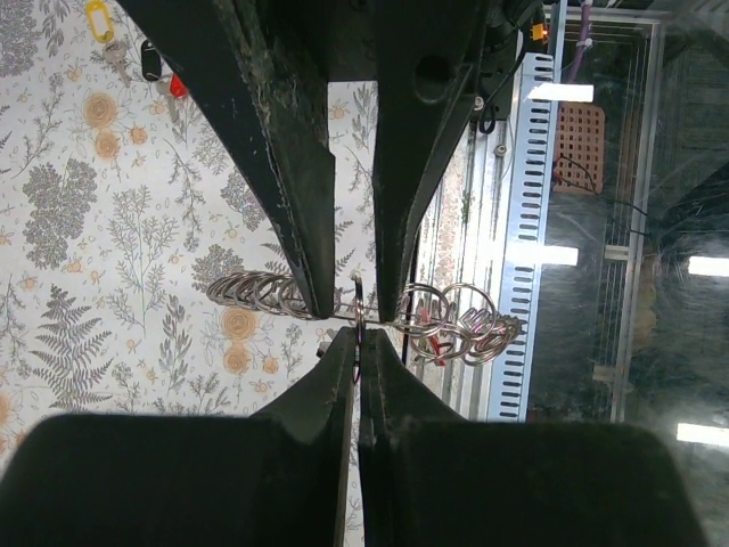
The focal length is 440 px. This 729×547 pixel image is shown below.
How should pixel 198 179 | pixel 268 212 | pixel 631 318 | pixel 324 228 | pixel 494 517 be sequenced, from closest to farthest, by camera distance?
pixel 494 517 → pixel 268 212 → pixel 324 228 → pixel 631 318 → pixel 198 179

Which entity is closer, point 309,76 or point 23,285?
point 309,76

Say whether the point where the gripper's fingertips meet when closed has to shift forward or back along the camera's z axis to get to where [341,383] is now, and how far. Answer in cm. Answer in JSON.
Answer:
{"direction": "back", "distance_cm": 5.6}

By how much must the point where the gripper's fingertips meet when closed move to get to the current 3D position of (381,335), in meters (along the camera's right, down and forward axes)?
(0.008, -0.002, -0.018)

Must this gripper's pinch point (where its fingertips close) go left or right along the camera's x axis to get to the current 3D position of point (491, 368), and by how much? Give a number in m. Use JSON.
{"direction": "right", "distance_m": 0.134}

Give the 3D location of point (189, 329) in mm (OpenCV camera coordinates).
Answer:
(-197, 56, 489)

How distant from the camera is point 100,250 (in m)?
0.497

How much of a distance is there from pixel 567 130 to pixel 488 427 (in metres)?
0.500

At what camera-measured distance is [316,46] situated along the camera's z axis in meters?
0.124

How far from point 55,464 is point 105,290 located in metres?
0.540

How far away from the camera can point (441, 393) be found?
1.538 feet

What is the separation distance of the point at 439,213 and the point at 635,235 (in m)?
0.203

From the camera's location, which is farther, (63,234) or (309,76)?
(63,234)

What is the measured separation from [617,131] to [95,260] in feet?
1.922

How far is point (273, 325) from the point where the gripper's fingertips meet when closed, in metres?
0.348

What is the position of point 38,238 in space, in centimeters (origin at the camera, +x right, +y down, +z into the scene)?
(-37.8, -4.7, 50.2)

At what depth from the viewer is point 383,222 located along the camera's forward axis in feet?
0.371

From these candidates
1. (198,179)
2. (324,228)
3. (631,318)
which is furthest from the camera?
(198,179)

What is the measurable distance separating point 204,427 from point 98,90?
0.593 metres

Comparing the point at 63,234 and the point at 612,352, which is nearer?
the point at 612,352

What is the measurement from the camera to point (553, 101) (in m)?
0.458

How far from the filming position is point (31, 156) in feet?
1.650

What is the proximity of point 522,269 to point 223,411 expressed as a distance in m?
0.356

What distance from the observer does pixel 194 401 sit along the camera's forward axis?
488mm

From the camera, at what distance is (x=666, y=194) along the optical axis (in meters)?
0.453

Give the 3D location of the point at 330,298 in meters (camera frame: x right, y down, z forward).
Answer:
(-0.012, 0.006, 0.149)

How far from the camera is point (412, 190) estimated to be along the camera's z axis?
0.105m
